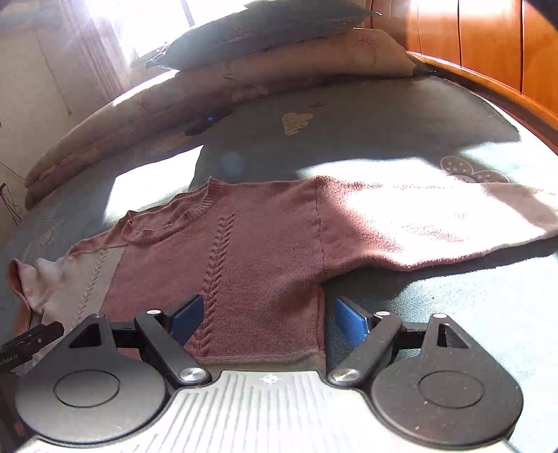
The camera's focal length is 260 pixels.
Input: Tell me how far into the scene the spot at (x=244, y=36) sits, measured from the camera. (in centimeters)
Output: Roughly 59.2cm
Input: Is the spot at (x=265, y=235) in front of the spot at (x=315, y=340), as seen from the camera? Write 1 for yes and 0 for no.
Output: 0
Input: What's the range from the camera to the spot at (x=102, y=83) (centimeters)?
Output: Roughly 180.3cm
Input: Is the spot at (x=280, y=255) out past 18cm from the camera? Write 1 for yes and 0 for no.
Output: 1
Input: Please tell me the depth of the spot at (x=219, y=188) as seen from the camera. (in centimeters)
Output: Roughly 38.4cm
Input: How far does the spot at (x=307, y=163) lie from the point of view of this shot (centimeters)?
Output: Roughly 38.8cm
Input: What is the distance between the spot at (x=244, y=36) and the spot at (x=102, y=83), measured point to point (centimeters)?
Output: Roughly 219.5cm
